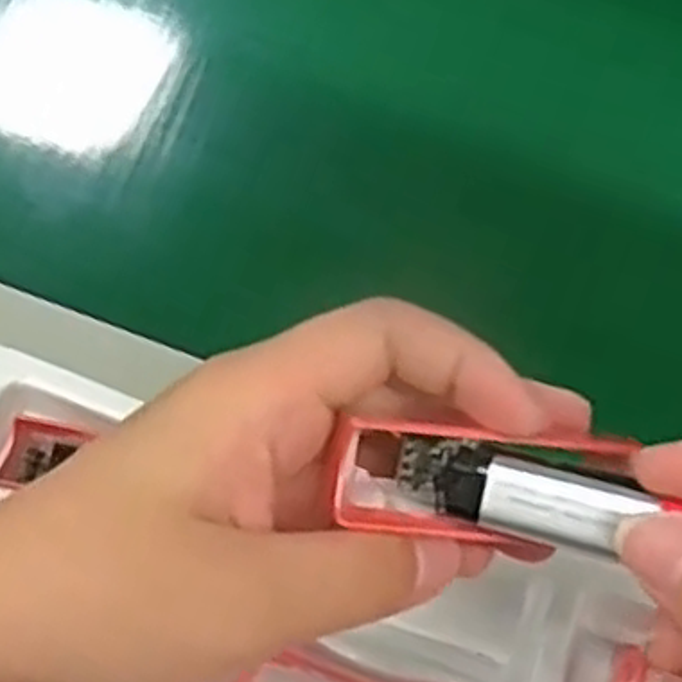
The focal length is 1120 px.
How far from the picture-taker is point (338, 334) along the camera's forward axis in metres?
0.27

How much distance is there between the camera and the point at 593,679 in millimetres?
395

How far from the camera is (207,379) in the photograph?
0.27m

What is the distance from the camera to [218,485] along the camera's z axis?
25.7cm

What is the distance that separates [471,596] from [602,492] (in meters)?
0.16

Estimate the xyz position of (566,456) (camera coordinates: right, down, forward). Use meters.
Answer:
(0.052, 0.027, 0.269)

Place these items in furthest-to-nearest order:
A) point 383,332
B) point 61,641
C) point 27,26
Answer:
point 27,26 > point 383,332 > point 61,641

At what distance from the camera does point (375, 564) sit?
0.27 metres

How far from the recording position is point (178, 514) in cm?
25.2

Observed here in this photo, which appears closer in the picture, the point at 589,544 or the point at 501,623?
the point at 589,544

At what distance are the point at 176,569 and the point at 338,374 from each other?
59 millimetres

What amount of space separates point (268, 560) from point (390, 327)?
0.06m

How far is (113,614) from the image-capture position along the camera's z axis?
250 mm

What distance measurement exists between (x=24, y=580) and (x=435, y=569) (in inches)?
3.88

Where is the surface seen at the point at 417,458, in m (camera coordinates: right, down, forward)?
(0.018, 0.028, 0.276)

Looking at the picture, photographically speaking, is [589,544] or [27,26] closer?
[589,544]

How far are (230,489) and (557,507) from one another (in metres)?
0.07

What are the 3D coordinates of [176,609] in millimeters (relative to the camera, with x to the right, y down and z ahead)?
(-37, 60, 254)

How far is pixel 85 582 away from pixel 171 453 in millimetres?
34

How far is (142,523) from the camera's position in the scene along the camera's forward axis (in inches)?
9.85

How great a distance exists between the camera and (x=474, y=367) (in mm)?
273

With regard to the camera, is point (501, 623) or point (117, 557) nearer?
point (117, 557)

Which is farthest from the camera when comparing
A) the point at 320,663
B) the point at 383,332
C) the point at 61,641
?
the point at 320,663
